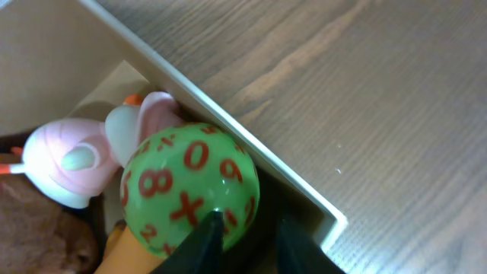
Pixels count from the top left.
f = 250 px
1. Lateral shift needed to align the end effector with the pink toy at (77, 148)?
left by 9.5cm
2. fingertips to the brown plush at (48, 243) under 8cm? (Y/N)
N
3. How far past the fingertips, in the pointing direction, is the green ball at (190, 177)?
0.6cm
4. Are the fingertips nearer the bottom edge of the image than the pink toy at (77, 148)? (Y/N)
Y
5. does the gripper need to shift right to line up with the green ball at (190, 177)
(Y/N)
N
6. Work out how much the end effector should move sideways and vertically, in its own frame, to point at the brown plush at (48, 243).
left by 10.3cm and down by 3.5cm
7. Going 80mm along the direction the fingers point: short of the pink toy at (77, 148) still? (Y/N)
N
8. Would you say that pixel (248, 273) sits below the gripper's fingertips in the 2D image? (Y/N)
Y
